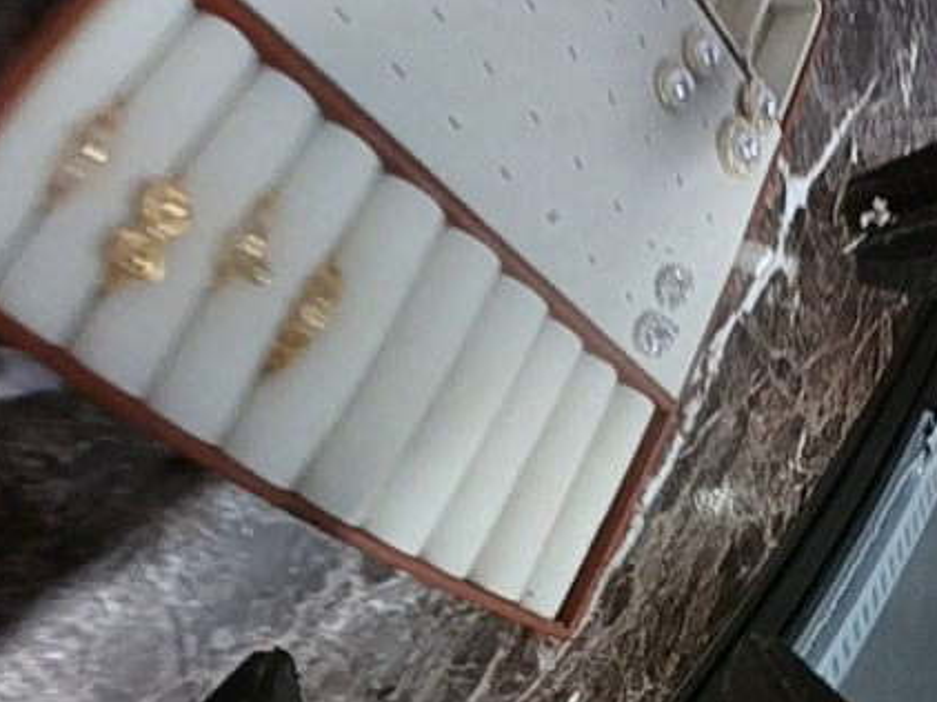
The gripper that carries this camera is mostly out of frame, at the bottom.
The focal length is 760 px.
| TCP approach distance the cream-lined red-brown tray at x=389, y=47 (centimetres) | 7 |
| fingers-to-cream-lined red-brown tray at x=389, y=47 vertical offset, gripper frame (centimetres; positive means down) | -7 |
| sideways alignment to the cream-lined red-brown tray at x=389, y=47 (centimetres; use signs: + is right) | -2 |
